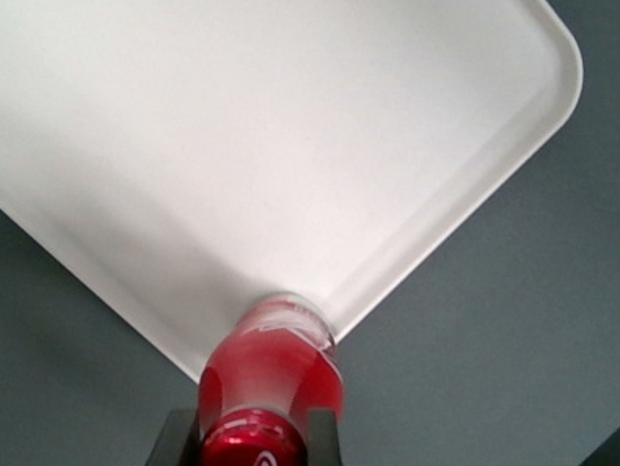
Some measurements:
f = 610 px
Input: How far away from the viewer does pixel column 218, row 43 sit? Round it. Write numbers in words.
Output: twenty-nine centimetres
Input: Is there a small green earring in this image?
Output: no
